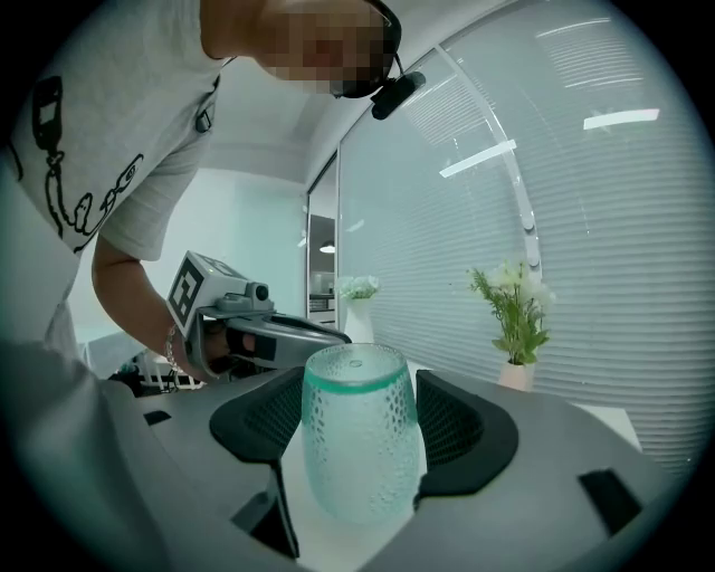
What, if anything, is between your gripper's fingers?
A translucent, pale teal cup with a bumpy textured surface is between my gripper's fingers.
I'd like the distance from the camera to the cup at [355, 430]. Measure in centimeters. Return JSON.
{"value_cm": 6.0}
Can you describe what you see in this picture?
A person in a light printed T-shirt leans over a white table holding a gripper device with a marker cube on it, while a translucent textured cup sits between my gripper's black fingers and flowers in vases stand in front of closed blinds.
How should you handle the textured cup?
Grip it gently but firmly around its sides and keep it upright, since it may be breakable.
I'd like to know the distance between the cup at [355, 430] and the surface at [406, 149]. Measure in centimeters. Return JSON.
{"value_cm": 94.7}
